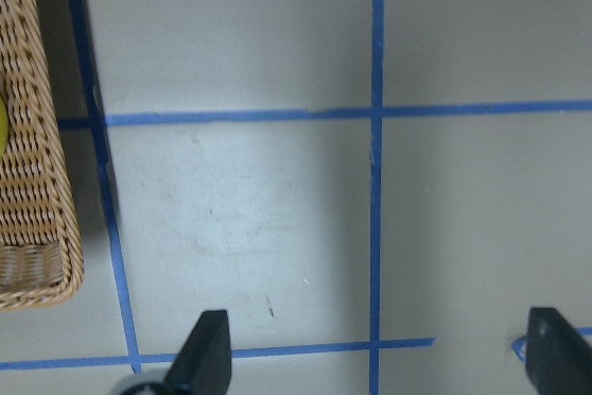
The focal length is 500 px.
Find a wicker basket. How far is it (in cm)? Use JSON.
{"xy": [35, 158], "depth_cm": 39.7}
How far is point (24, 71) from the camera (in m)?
0.353
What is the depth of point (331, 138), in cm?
43.7
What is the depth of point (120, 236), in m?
0.449
